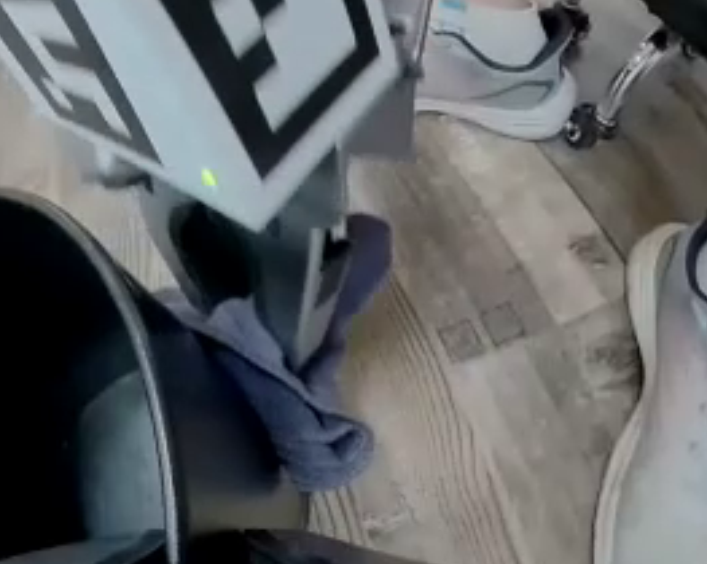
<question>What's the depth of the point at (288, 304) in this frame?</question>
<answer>It's about 15.6cm away.</answer>
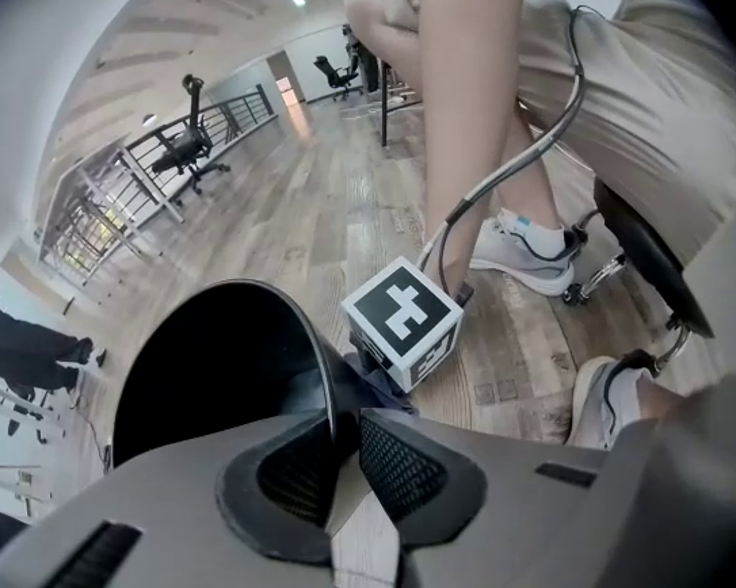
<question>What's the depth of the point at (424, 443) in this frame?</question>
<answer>It's about 6.8cm away.</answer>
